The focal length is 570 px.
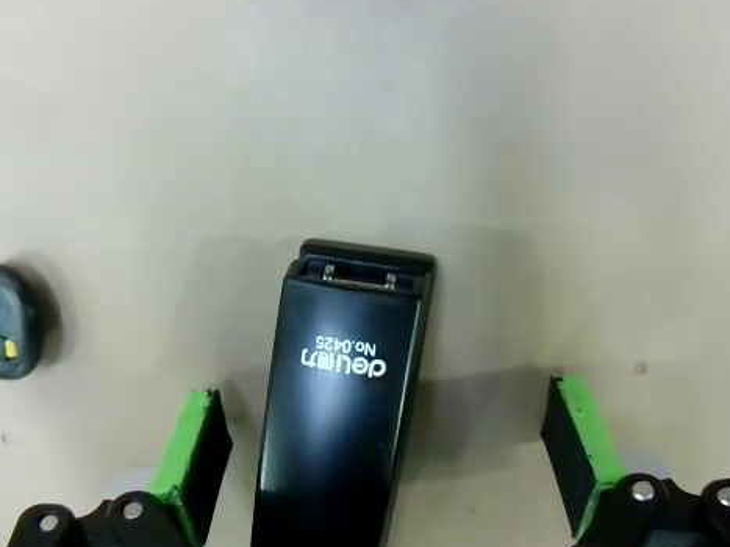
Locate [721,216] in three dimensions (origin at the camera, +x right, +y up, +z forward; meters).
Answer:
(0.088, 0.013, 0.121)

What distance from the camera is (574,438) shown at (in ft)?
0.360

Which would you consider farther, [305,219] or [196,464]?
[305,219]

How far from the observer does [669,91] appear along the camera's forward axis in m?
0.116

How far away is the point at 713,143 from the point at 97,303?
16.7cm

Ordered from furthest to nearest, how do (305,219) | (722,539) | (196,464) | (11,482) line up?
(11,482) → (305,219) → (196,464) → (722,539)

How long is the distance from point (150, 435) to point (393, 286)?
3.76 inches

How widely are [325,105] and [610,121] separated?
2.60 inches

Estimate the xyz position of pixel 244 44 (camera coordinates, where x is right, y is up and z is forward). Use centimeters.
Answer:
(-2.8, 5.4, 12.6)

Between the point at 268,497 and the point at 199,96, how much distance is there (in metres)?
0.095

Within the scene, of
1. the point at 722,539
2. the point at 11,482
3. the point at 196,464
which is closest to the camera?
the point at 722,539

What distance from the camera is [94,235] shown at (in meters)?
0.143

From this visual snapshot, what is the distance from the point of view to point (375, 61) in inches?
4.86

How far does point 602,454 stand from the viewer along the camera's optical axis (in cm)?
10.2

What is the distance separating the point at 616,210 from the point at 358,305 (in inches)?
2.61

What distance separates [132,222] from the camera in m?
0.141

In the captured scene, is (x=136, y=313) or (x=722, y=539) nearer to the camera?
(x=722, y=539)

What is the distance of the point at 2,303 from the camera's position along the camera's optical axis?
14.0 cm

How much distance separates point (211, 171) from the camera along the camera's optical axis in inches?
5.29

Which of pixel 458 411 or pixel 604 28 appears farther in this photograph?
pixel 458 411

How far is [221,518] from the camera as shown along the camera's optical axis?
162mm

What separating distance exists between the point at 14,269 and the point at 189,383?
0.065m

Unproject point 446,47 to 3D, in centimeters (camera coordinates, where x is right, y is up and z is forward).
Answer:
(1.9, 5.1, 12.1)
